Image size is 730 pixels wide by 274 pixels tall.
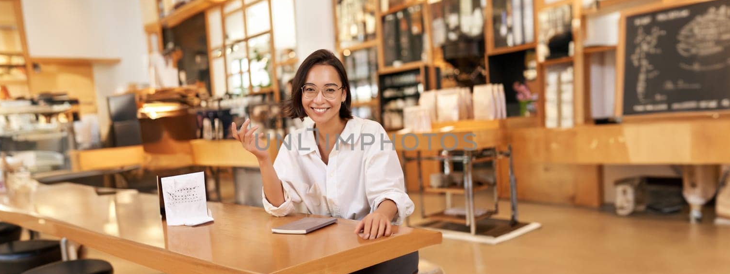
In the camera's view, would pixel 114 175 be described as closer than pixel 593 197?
Yes

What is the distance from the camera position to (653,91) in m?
3.86

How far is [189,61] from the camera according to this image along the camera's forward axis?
378cm

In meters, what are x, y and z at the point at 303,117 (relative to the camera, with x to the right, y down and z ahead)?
(-0.21, -0.07, 1.73)

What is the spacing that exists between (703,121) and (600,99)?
107 cm

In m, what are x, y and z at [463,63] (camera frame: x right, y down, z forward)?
(1.04, -0.77, 5.32)

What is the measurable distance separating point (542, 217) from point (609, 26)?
68.5 inches

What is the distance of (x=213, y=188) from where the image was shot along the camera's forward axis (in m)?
3.83

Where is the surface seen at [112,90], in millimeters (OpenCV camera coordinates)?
(-1954, -356, 3872)

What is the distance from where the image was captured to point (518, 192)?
5136 mm

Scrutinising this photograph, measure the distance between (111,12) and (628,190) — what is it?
4296 millimetres

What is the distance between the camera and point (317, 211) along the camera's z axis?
167 cm

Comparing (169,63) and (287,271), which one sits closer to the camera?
(287,271)

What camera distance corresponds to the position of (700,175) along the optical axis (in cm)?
383

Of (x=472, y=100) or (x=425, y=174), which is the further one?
(x=425, y=174)

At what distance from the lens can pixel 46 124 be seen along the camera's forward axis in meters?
4.15

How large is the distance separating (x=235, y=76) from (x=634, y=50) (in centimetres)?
311

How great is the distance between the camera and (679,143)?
11.6 feet

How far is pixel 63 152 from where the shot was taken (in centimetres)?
411

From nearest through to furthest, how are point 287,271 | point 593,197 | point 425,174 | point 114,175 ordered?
point 287,271 → point 114,175 → point 593,197 → point 425,174

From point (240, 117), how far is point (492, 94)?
1956 millimetres

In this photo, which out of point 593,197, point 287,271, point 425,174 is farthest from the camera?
point 425,174

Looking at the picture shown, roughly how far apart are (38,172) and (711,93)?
5130 mm
